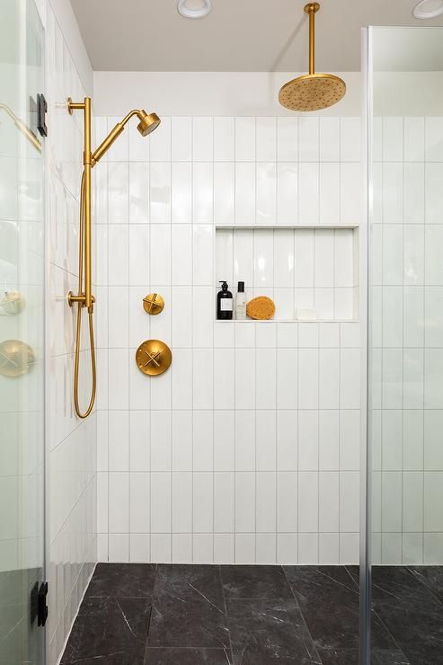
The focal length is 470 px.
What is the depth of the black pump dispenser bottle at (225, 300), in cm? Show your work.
Endpoints: (225, 281), (225, 320)
Real size ≈ 19.8 cm
Size in pixels = 320 − 281 = 39 px
Distance = focal length × real size / size in pixels = 470 × 19.8 / 39 = 238.6 cm
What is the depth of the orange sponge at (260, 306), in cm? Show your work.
Endpoints: (246, 308), (275, 308)
Real size ≈ 14.9 cm
Size in pixels = 275 − 246 = 29 px
Distance = focal length × real size / size in pixels = 470 × 14.9 / 29 = 241.5 cm
